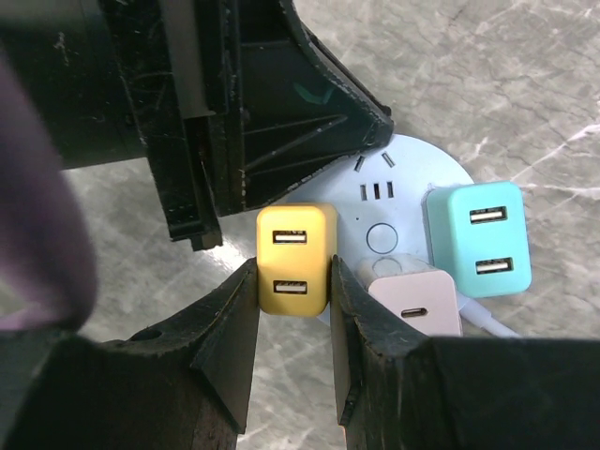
- Pixel (158, 188) or pixel (255, 168): which one is farther away from the camera?
- Pixel (255, 168)
- which one is more distant pixel (186, 44) or pixel (312, 337)
- Pixel (312, 337)
- Calculate the distance from pixel (72, 94) to pixel (312, 337). Give it in mm.
- About 159 mm
- Who's closer to the camera, pixel (72, 94) or pixel (581, 46)?
- Pixel (72, 94)
- Compute the depth of pixel (327, 60) in camera coordinates. Give it in mm.
- About 124 mm
